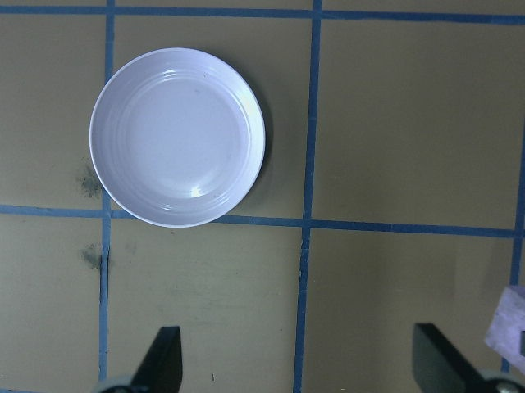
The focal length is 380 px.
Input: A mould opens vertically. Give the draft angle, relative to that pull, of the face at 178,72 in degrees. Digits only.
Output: 65
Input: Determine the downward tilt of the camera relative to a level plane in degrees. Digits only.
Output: 85
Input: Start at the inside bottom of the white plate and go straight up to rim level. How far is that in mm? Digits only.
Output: 23
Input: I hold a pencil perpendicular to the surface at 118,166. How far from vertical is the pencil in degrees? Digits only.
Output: 29
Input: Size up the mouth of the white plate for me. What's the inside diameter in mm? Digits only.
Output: 187
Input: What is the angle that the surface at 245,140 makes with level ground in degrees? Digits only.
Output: 24
